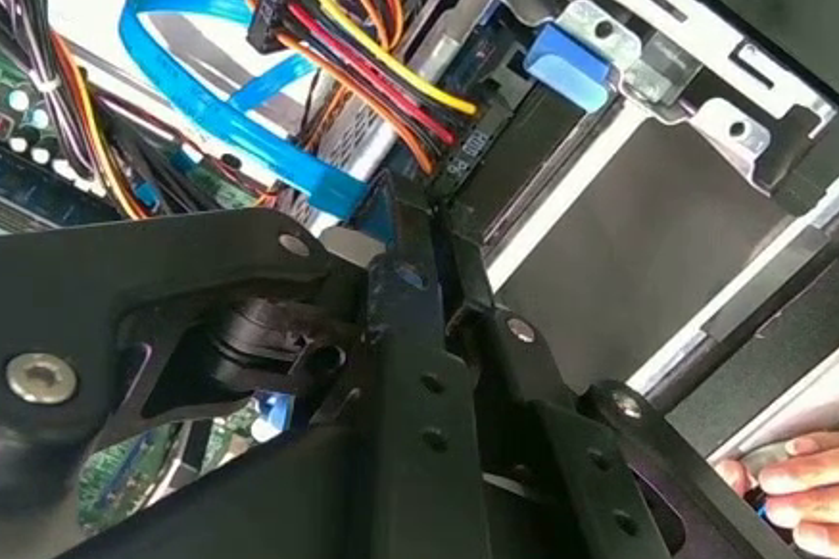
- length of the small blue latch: 1.7 cm
